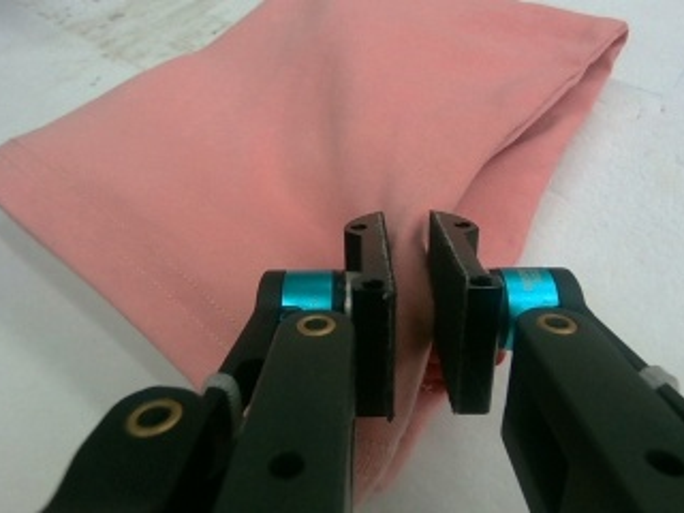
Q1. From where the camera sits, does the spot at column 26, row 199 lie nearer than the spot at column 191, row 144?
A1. yes

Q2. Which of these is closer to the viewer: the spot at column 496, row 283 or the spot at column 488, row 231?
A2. the spot at column 496, row 283

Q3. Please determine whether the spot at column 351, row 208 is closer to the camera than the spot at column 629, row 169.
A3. yes

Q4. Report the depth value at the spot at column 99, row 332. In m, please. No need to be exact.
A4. 0.14 meters

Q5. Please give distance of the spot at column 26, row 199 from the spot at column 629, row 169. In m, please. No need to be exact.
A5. 0.20 meters

